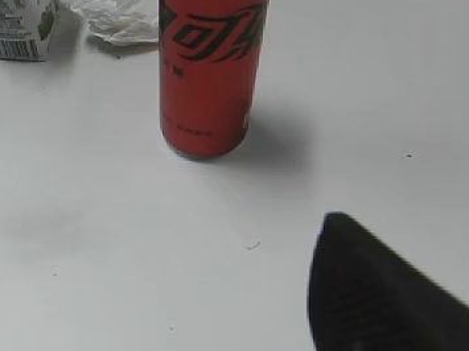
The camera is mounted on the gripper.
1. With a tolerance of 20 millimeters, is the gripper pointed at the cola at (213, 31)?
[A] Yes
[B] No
B
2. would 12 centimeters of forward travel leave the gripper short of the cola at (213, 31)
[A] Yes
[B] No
A
